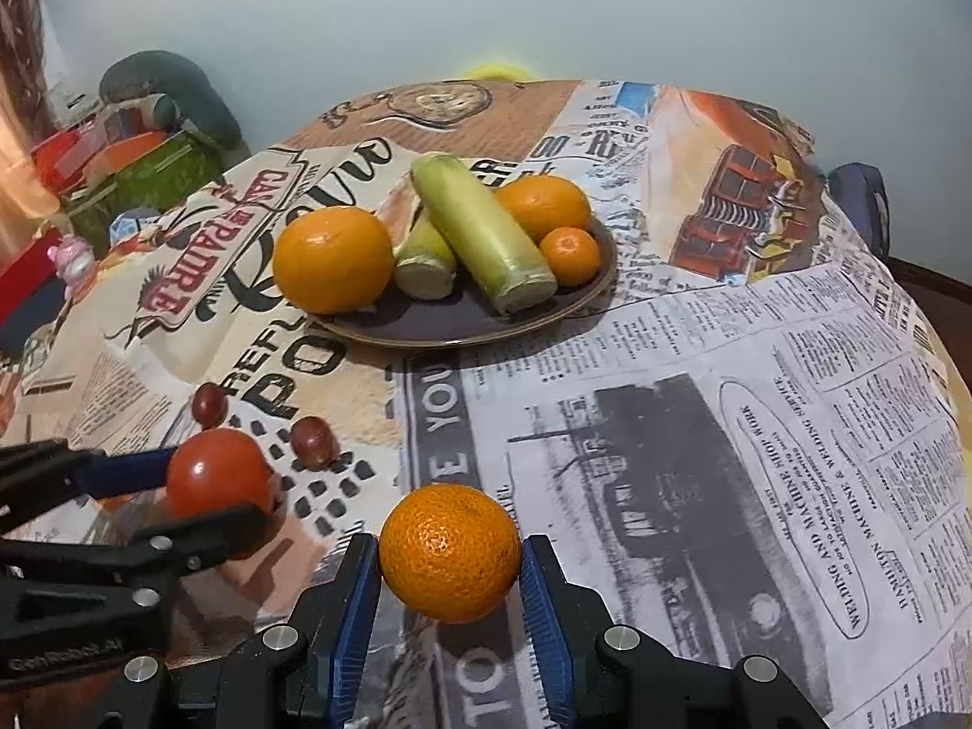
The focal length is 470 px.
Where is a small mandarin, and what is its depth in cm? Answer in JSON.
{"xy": [450, 552], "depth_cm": 10.6}
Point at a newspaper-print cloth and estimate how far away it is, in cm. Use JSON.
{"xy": [727, 388], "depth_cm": 19.5}
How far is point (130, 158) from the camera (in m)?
1.02
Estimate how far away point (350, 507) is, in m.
0.18
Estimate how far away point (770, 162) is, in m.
0.33
